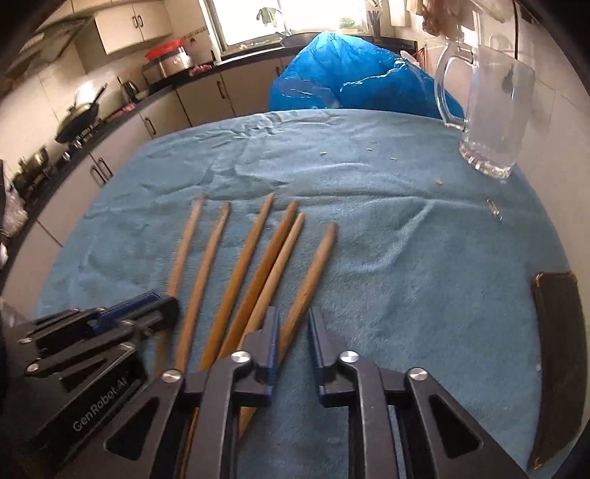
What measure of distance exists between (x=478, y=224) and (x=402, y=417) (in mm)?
169

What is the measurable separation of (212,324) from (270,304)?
40 millimetres

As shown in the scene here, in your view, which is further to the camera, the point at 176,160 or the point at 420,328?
the point at 176,160

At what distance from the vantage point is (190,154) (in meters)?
0.29

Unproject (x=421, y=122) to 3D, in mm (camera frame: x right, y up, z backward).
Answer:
(190, 192, -248)

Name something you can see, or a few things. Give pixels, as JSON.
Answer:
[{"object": "mug", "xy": [499, 110]}]

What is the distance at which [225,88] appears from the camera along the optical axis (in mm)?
1045

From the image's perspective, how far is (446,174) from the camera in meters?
0.18

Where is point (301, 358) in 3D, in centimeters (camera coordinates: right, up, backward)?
(0.6, -5.8, -11.6)

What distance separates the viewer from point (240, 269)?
0.15 metres

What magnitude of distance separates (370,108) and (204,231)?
13.67 inches

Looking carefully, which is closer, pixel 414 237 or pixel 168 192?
pixel 414 237

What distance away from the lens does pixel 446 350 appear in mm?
100

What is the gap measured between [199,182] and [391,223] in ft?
0.67

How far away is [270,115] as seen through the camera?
310 millimetres

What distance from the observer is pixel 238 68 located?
92.7 cm

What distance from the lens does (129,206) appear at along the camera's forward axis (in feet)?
0.80

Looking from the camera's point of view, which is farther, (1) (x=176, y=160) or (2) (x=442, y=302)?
(1) (x=176, y=160)
